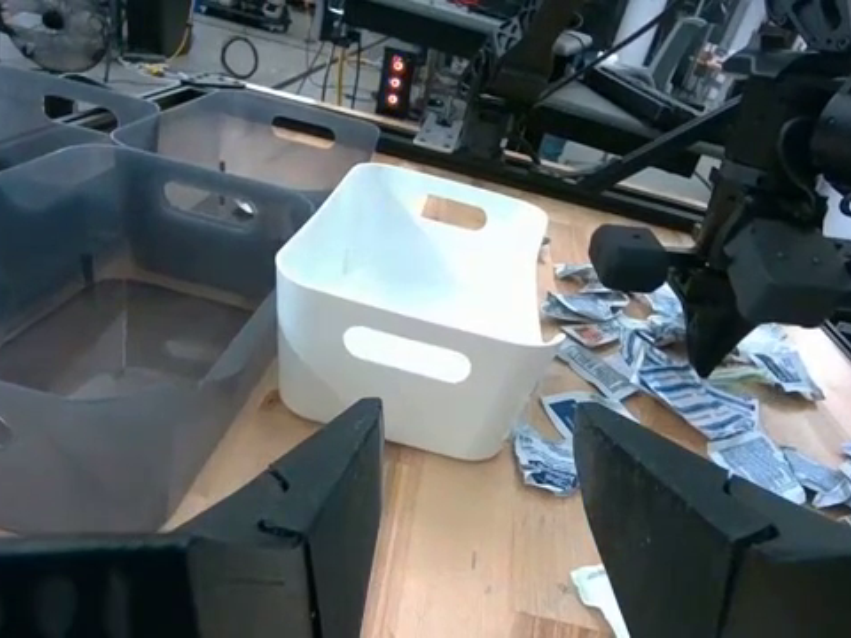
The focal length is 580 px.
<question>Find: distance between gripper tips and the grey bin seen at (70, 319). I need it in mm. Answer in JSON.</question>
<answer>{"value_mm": 333}</answer>
